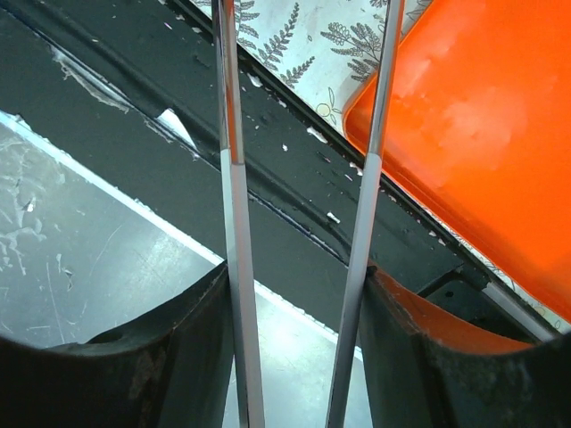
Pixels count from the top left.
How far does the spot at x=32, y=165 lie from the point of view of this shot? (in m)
About 0.26 meters.
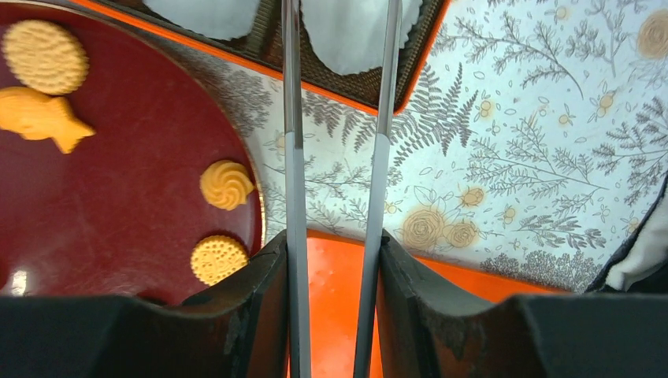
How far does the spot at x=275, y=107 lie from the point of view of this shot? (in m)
About 0.28 meters.
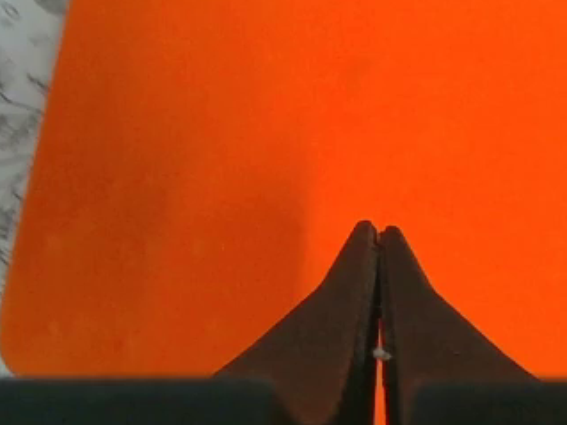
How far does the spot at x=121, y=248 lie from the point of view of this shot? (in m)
About 0.21 meters.
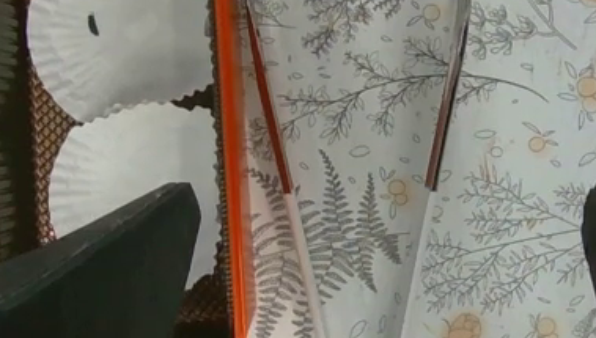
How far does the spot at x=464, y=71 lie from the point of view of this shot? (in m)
About 0.35 meters.
